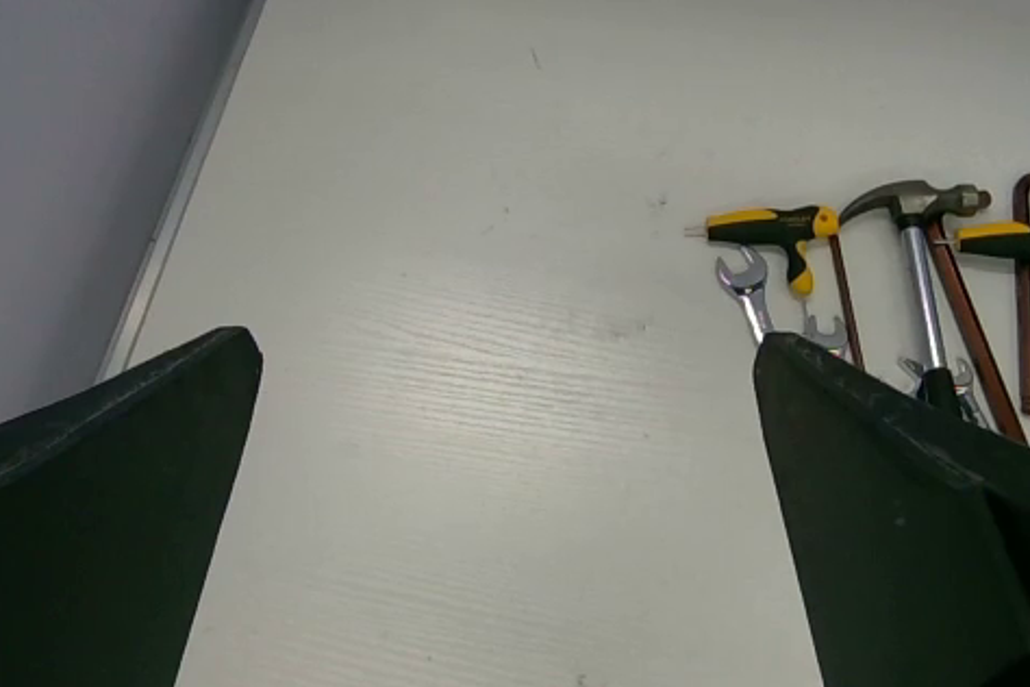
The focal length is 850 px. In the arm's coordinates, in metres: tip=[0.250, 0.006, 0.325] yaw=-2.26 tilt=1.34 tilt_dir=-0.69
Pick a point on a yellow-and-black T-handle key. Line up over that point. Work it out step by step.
Yellow-and-black T-handle key: pixel (1026, 242)
Going straight down, the gripper lands at: (518, 558)
Error right in the picture ≈ 0.293 m
Error up in the picture ≈ 0.170 m
Picture right, in the arm's axes = (cos(yaw), sin(yaw)) = (cos(-2.26), sin(-2.26)) = (-0.636, -0.772)
Picture up, in the arm's axes = (-sin(yaw), cos(yaw)) = (0.772, -0.636)
Move = error right · picture right + error up · picture up = 0.293 · (-0.636, -0.772) + 0.170 · (0.772, -0.636) = (-0.055, -0.334) m
Goal = tip + move = (0.250, 0.006) + (-0.055, -0.334) = (0.195, -0.328) m
Length of the move = √((-0.055)² + (-0.334)²) = 0.338 m
Lined up to begin with (within 0.02 m)? 0.338 ≥ 0.02, so no
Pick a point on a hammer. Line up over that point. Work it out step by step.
Hammer: pixel (915, 203)
Going straight down, the gripper lands at: (518, 558)
Error right in the picture ≈ 0.232 m
Error up in the picture ≈ 0.195 m
Picture right, in the arm's axes = (cos(yaw), sin(yaw)) = (cos(-2.26), sin(-2.26)) = (-0.636, -0.772)
Picture up, in the arm's axes = (-sin(yaw), cos(yaw)) = (0.772, -0.636)
Move = error right · picture right + error up · picture up = 0.232 · (-0.636, -0.772) + 0.195 · (0.772, -0.636) = (0.003, -0.303) m
Goal = tip + move = (0.250, 0.006) + (0.003, -0.303) = (0.253, -0.297) m
Length of the move = √(0.003² + (-0.303)²) = 0.303 m
Lined up to begin with (within 0.02 m)? 0.303 ≥ 0.02, so no
